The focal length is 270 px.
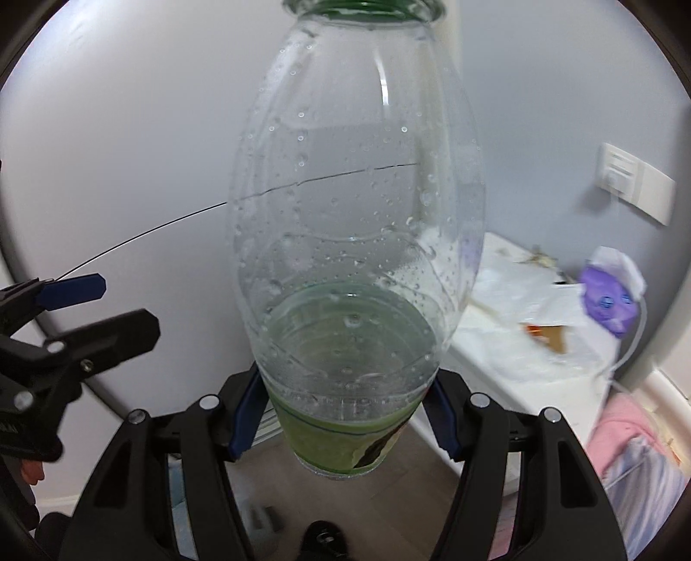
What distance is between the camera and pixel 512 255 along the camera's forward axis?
0.49 metres

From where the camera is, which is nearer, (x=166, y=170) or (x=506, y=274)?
(x=166, y=170)

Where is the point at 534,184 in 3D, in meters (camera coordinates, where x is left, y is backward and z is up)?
(-0.404, -0.433, 0.213)

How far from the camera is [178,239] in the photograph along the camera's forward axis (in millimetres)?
346

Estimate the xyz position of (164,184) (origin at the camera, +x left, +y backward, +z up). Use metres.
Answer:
(0.258, -0.294, 0.141)

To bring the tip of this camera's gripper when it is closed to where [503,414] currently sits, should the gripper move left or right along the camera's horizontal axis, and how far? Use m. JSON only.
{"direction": "right", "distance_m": 0.050}

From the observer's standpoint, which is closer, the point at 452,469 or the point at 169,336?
the point at 169,336

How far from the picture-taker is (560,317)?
33.2cm

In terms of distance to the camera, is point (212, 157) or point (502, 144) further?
point (502, 144)

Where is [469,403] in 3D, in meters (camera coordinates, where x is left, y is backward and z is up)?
(-0.041, -0.076, -0.040)

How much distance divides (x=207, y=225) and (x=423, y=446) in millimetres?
788

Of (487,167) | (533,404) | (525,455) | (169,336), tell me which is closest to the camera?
(525,455)

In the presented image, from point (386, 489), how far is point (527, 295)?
614 mm

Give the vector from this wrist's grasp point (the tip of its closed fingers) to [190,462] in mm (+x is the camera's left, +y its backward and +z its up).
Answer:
(42, 80, -11)

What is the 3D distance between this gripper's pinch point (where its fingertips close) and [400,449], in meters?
0.72

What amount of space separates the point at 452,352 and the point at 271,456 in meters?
0.66

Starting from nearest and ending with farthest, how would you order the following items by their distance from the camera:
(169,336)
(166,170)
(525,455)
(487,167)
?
(525,455) < (166,170) < (169,336) < (487,167)

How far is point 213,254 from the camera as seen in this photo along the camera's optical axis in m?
0.40

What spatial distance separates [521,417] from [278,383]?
0.09 m

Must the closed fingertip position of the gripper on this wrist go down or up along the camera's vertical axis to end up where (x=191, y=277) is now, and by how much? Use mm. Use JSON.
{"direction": "up", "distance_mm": 47}

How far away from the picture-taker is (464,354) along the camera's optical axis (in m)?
0.31

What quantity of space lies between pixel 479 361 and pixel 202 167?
0.47 m

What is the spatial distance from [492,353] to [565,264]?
353 mm

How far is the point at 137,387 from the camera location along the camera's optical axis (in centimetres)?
39.4

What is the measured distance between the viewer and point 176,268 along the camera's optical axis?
1.192 feet

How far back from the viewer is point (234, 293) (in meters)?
0.45

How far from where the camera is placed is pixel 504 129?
1.371 ft
